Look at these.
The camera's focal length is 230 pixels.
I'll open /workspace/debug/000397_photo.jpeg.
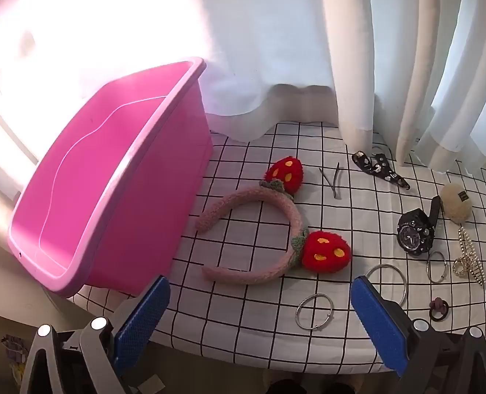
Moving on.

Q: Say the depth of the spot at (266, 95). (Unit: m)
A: 0.398 m
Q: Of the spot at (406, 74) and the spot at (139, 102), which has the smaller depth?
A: The spot at (406, 74)
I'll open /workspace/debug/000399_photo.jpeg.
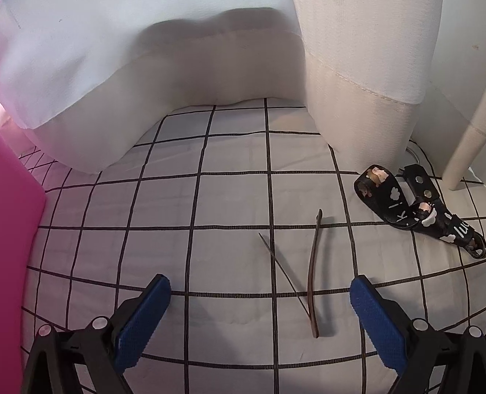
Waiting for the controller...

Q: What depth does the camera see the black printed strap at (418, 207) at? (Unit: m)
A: 0.109 m
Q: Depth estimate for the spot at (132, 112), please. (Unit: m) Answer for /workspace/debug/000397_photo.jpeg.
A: 0.404 m
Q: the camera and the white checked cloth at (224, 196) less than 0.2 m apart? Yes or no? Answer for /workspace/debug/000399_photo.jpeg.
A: Yes
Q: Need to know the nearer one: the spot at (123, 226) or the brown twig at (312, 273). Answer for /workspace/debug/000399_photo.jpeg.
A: The brown twig at (312, 273)
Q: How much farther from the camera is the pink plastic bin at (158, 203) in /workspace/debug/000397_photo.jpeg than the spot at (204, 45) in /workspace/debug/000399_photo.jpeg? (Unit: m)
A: 0.116 m
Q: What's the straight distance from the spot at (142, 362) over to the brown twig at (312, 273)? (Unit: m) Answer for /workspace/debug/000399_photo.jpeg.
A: 0.109 m
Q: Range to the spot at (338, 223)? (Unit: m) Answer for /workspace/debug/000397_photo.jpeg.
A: 0.313 m
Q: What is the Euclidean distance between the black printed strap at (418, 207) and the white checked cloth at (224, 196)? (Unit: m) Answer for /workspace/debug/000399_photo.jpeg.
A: 0.125 m
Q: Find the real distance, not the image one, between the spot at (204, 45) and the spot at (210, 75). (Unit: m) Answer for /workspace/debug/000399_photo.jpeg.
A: 0.030 m
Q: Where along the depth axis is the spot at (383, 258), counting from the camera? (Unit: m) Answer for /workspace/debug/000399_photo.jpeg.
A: 0.111 m
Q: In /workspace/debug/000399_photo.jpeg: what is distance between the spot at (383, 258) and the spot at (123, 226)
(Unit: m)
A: 0.166 m
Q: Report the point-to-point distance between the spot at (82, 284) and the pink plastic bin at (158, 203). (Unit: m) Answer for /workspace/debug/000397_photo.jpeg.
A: 0.142 m
